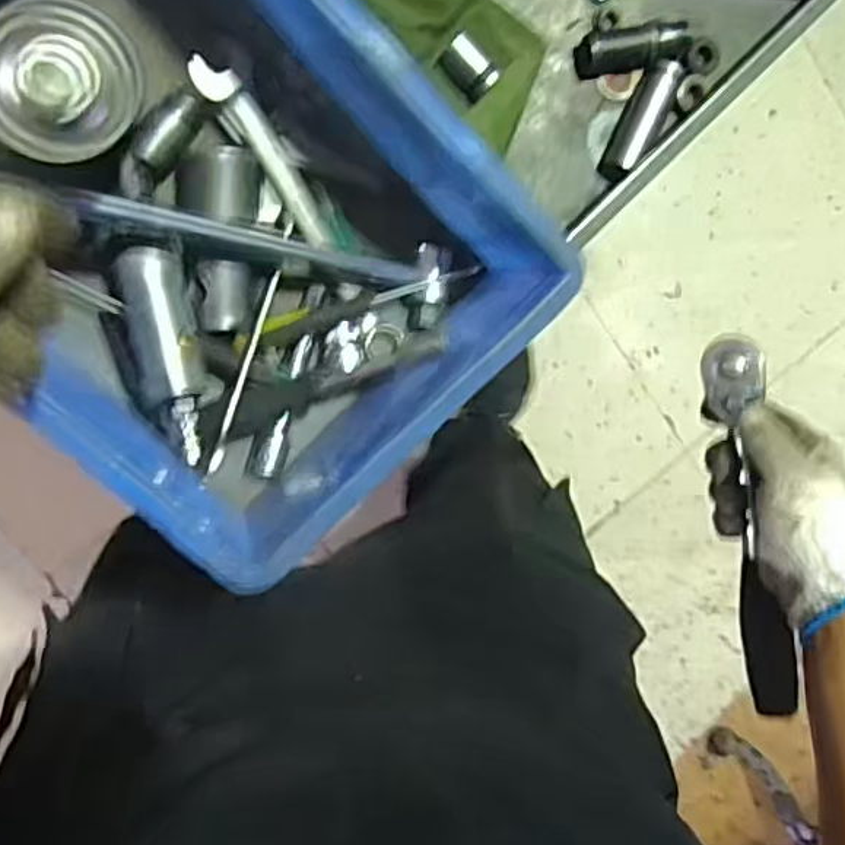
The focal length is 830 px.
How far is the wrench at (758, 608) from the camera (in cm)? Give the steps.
Opposite edges: (727, 334), (771, 717)
Actual size across the view ≈ 25.1 cm
Size in pixels = √((771 − 727)² + (717 − 334)²) = 386 px
Distance from the camera = focal length × actual size / size in pixels = 830 × 25.1 / 386 = 54.0 cm
